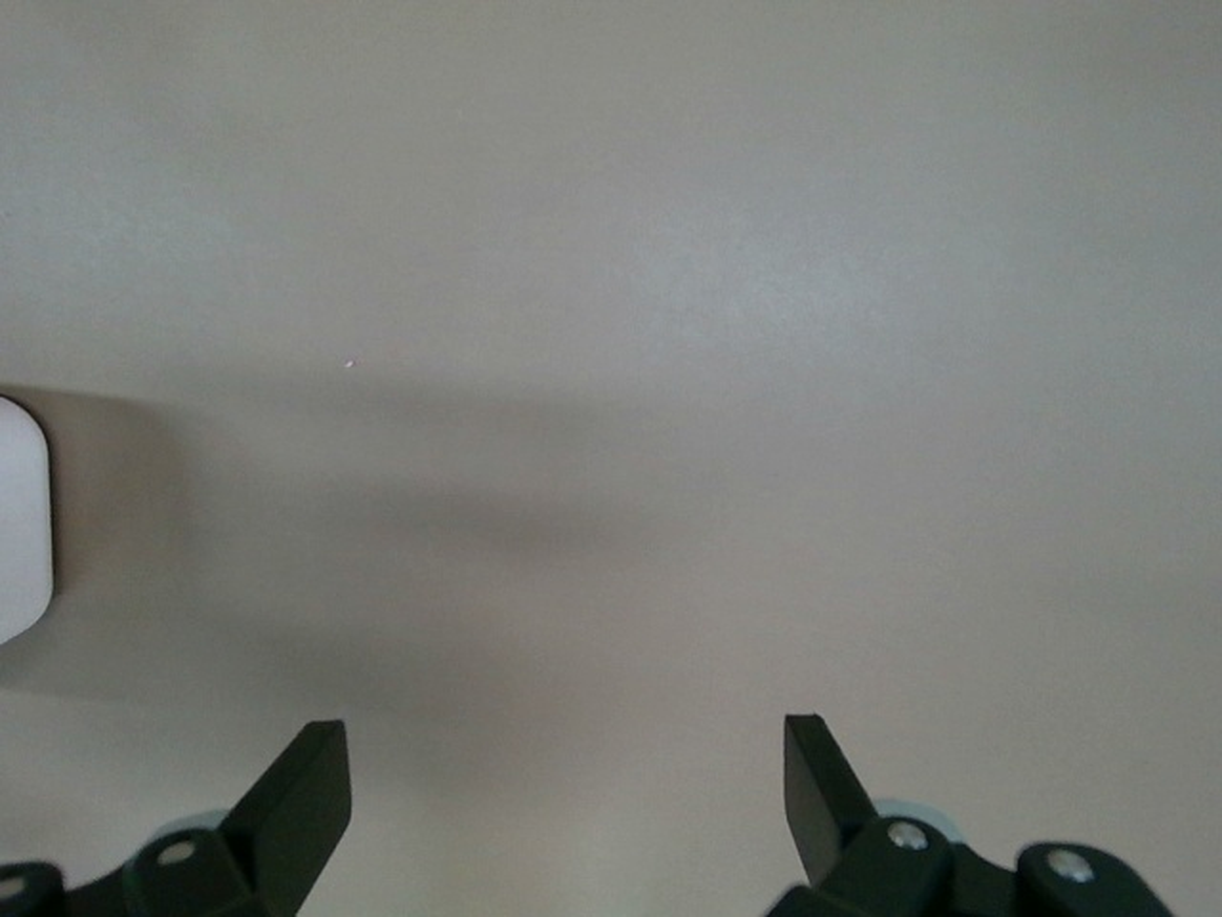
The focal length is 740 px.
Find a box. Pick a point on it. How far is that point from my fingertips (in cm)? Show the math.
Where the fingertips would meet: at (566, 730), depth ≈ 16.4 cm
Box: at (21, 516), depth ≈ 54.3 cm
Forward = object depth - fingertip depth = 54.3 - 16.4 = 37.9 cm
Right of the fingertips ≈ -43.0 cm
Down from the fingertips ≈ -1.9 cm
Straight-line distance = √(forward² + right² + down²) = √(37.9² + (-43.0)² + (-1.9)²) = 57.3 cm
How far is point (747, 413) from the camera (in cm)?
55.7
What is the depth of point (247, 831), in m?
0.113
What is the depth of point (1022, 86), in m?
0.509
